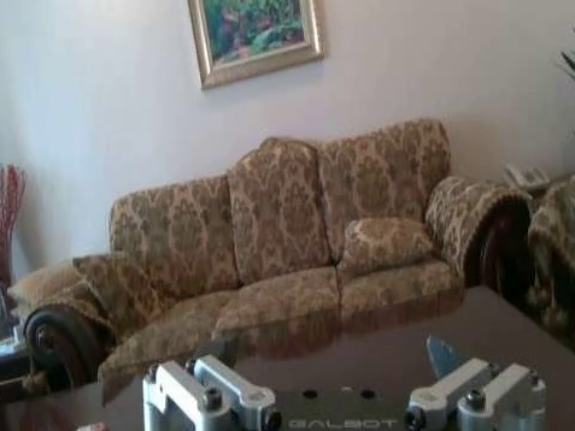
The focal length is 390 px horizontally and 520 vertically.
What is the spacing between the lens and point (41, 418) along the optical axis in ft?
3.98

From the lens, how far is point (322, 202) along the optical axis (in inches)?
87.49

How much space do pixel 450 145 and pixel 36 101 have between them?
2.66 meters

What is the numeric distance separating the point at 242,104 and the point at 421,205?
119.5cm

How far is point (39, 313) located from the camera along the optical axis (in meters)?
1.80

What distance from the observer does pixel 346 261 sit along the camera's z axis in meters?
1.81

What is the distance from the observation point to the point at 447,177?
2123mm

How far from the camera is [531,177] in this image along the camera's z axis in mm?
2132

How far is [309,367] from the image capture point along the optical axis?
3.462 ft

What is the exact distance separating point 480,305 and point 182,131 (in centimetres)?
199.9

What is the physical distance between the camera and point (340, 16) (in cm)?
240.7

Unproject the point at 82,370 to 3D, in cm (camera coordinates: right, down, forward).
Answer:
(-91.9, 52.3, 181.0)

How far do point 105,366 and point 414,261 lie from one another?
139.8cm

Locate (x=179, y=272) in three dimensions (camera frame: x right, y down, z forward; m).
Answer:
(-0.619, 0.247, 2.293)

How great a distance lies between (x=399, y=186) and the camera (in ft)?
7.02

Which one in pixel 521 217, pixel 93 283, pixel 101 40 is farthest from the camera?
pixel 101 40

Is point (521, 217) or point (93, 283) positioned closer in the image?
point (521, 217)

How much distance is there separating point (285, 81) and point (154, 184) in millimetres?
984

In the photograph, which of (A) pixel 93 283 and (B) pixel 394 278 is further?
(A) pixel 93 283

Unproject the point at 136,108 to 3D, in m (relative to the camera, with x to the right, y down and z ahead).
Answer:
(-0.966, -0.515, 2.585)

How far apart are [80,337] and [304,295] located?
1017 millimetres

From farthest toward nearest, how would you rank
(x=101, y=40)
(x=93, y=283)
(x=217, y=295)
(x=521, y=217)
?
(x=101, y=40) > (x=217, y=295) > (x=93, y=283) > (x=521, y=217)
